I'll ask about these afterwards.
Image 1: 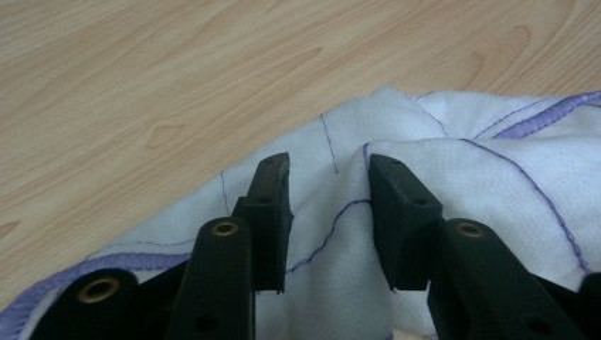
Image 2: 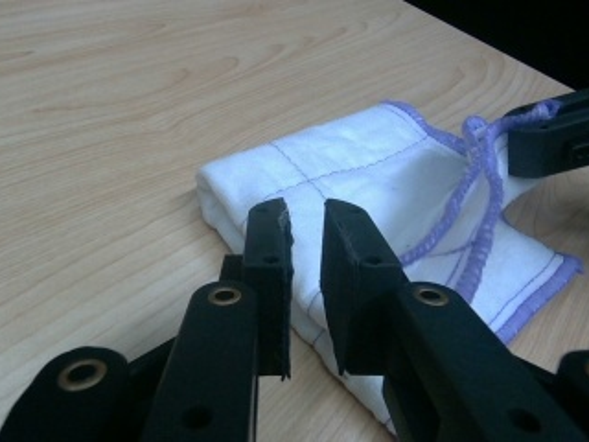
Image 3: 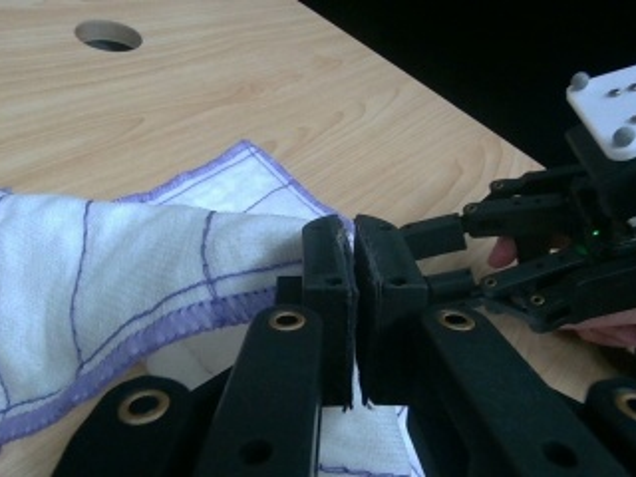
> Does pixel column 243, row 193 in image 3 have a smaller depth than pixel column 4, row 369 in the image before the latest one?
No.
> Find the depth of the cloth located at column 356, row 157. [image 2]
About 7.8 inches.
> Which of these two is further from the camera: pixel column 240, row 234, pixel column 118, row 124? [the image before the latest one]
Pixel column 118, row 124.
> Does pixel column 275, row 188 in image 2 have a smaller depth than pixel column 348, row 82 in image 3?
Yes.
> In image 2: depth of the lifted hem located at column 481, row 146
About 6.4 inches.
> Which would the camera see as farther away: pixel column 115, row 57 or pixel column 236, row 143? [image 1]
Pixel column 115, row 57.
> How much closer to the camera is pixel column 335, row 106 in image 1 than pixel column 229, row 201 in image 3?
3.9 inches.
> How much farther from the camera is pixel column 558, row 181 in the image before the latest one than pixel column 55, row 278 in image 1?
6.0 inches.
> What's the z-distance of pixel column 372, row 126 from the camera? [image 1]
About 5.5 inches.
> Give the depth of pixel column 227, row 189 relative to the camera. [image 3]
About 10.5 inches.
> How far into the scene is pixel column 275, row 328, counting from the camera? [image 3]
About 2.7 inches.
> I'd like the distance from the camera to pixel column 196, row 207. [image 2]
About 7.3 inches.
